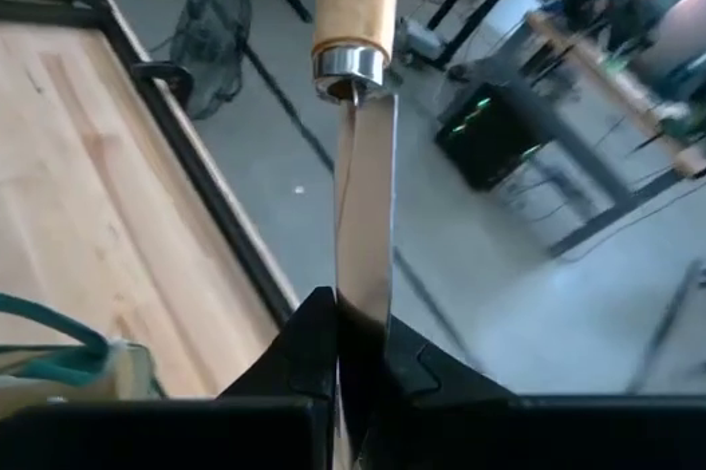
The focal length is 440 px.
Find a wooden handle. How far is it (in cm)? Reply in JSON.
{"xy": [354, 16], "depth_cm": 9.0}
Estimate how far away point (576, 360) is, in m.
2.202
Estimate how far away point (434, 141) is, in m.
2.894
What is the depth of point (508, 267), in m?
2.413
